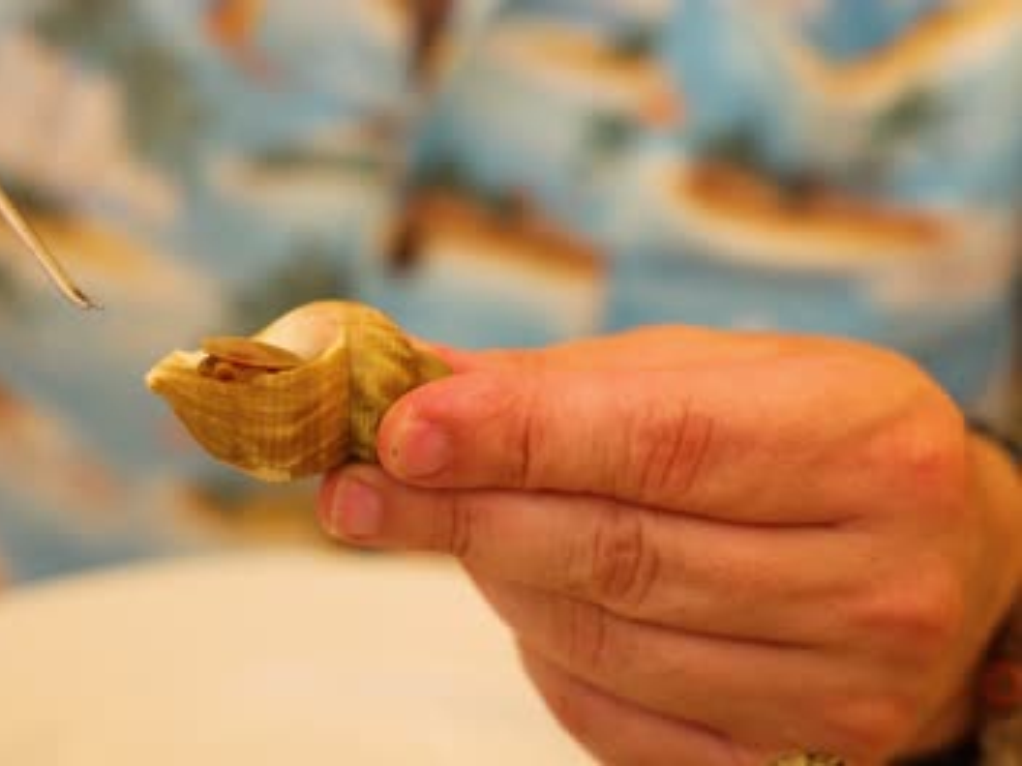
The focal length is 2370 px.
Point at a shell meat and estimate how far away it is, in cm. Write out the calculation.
Position in the image: (294, 390)
Edges: (175, 413), (445, 364)
Apparent size = √((445 − 175)² + (413 − 364)²) = 274 px
Physical size ≈ 4.6 cm
Depth = focal length × physical size / apparent size = 2370 × 4.6 / 274 = 39.8 cm
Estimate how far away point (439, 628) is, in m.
0.554
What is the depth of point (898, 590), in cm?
43.3
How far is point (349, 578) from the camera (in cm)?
56.7
